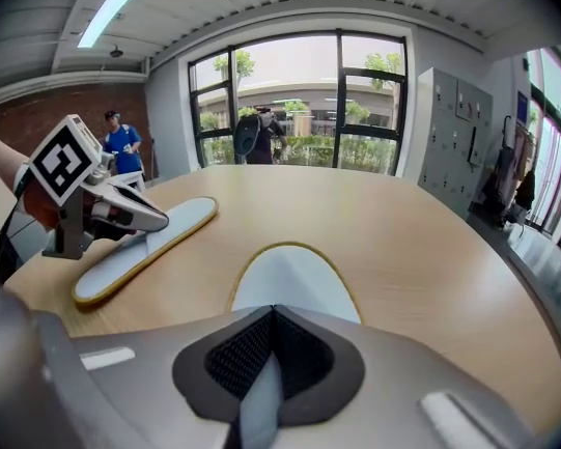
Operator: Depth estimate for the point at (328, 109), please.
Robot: Roughly 1.856 m
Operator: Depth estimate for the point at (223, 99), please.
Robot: Roughly 2.086 m
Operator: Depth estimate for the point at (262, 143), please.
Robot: Roughly 1.629 m
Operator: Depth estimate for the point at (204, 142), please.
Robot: Roughly 2.577 m
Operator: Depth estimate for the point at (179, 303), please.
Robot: Roughly 0.116 m
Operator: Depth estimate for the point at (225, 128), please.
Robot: Roughly 2.320 m
